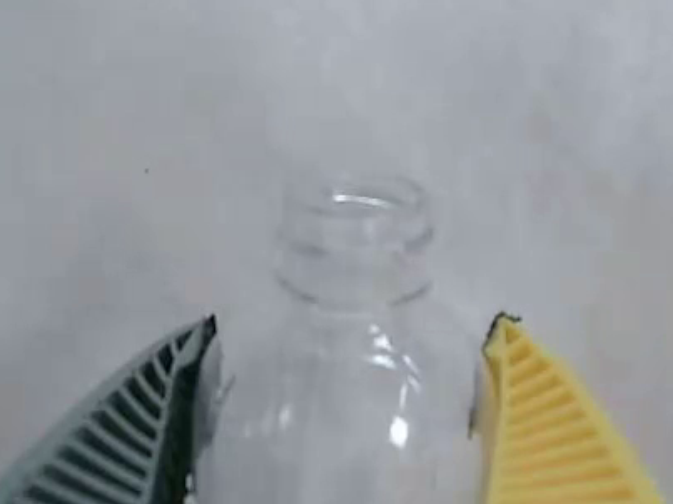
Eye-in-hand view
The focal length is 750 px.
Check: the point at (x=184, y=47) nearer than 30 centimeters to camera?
Yes.
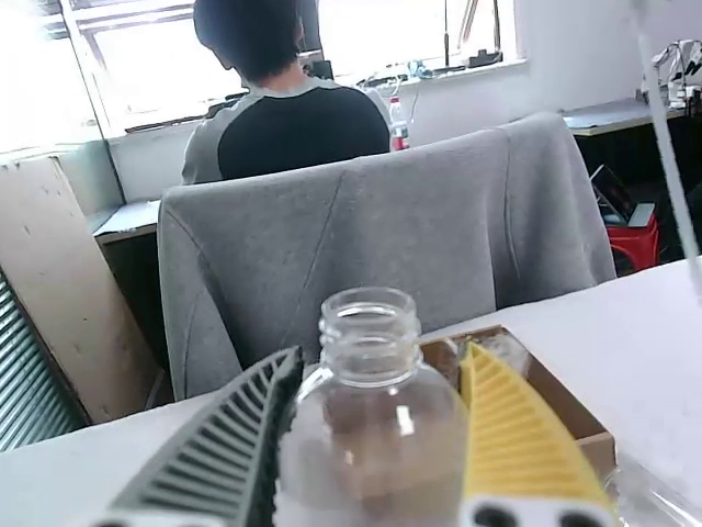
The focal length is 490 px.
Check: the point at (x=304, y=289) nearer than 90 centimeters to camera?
Yes.
